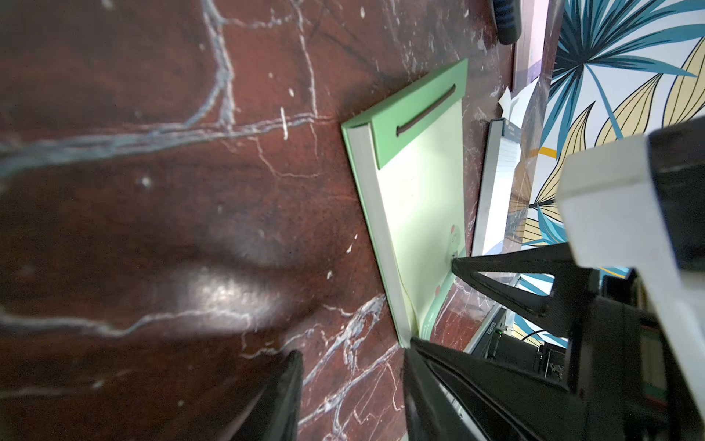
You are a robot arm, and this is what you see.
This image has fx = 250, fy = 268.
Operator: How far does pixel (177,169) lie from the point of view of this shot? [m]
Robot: About 0.063 meters
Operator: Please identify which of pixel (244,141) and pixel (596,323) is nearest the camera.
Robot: Pixel (244,141)
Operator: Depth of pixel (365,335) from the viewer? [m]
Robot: About 0.140 meters
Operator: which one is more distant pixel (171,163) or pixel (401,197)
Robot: Pixel (401,197)
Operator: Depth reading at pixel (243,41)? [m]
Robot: About 0.069 meters
